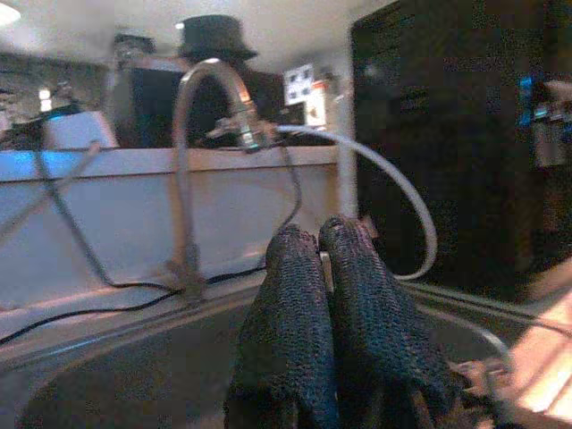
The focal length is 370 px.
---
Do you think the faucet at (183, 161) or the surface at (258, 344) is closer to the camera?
The surface at (258, 344)
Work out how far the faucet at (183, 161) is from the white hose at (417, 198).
Approximately 325 mm
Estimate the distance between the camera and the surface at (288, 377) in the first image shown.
Approximately 56 mm
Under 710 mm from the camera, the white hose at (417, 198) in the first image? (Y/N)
Y
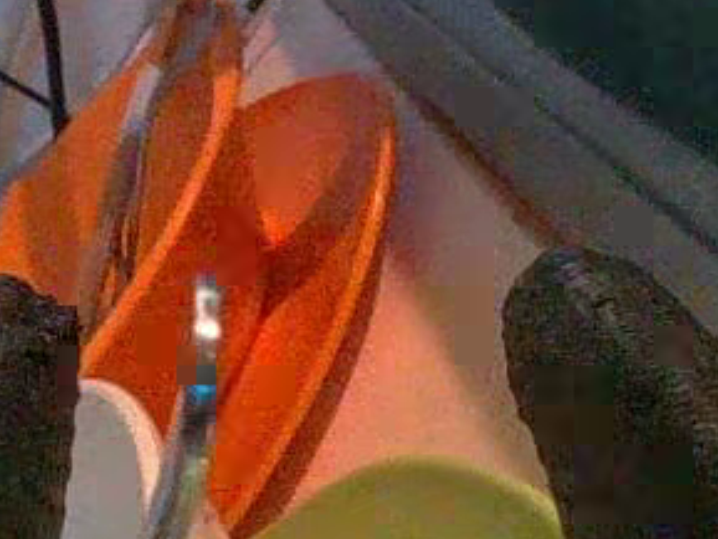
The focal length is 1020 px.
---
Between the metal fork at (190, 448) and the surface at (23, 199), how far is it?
Approximately 297 mm
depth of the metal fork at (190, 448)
Approximately 102 mm
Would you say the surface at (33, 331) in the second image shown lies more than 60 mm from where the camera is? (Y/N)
Y
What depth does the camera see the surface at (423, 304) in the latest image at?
Approximately 244 mm
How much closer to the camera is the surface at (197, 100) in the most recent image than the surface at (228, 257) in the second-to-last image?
339 mm
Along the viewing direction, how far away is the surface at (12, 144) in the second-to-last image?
Approximately 421 mm
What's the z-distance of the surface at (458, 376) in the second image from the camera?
Approximately 221 mm
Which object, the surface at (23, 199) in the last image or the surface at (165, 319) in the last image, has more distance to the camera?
The surface at (23, 199) in the last image
